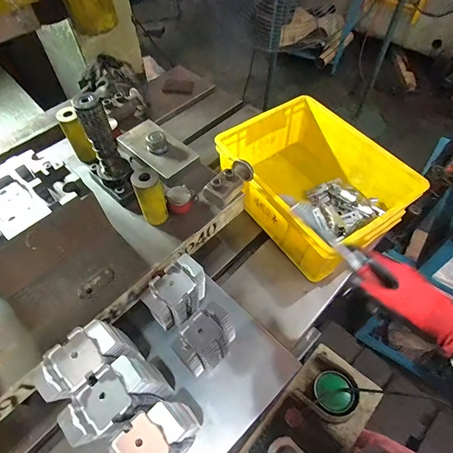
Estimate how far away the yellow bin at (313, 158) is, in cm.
66.3
